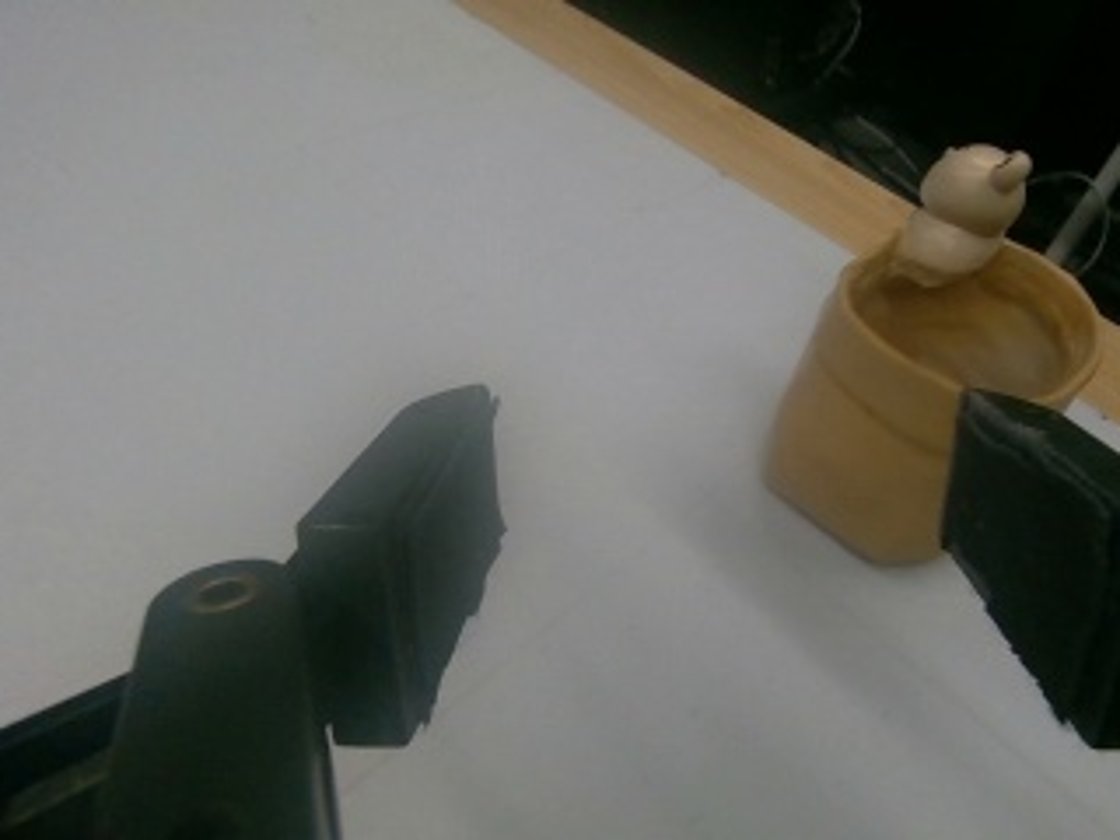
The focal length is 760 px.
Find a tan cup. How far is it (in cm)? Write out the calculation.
Position in the image: (999, 330)
Edges: (816, 519), (1023, 250)
Apparent size = sqrt((1023 - 816)^2 + (519 - 250)^2) = 339 px
True size ≈ 9.7 cm
Depth = focal length * true size / apparent size = 760 * 9.7 / 339 = 21.7 cm
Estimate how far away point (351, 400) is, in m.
0.242
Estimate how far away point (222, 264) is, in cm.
27.4
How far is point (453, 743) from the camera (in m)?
0.180
